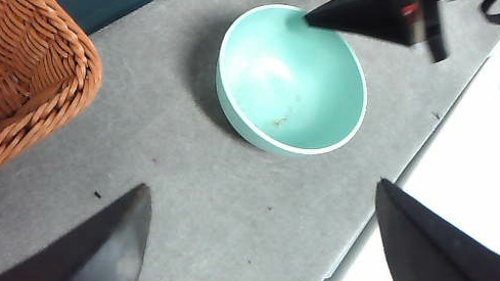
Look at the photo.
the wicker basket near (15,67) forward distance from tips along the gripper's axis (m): 0.180
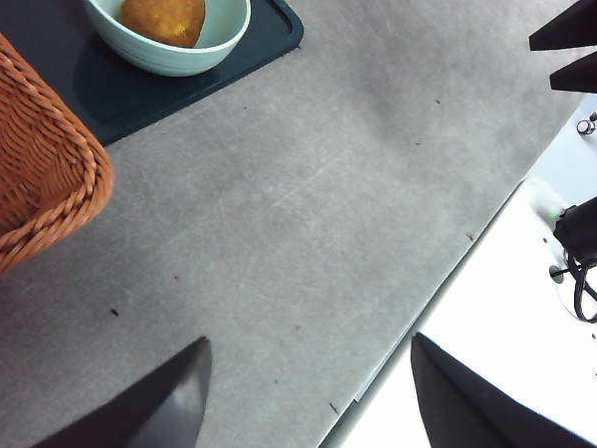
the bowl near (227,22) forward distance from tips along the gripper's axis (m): 0.293
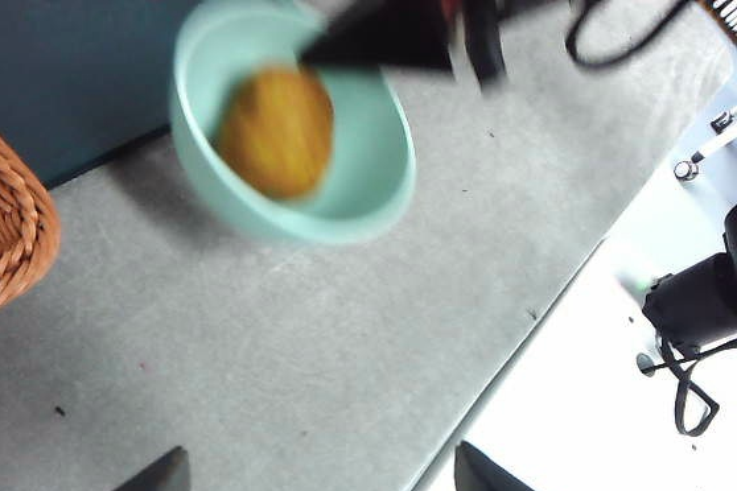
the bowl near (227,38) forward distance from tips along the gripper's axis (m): 0.238
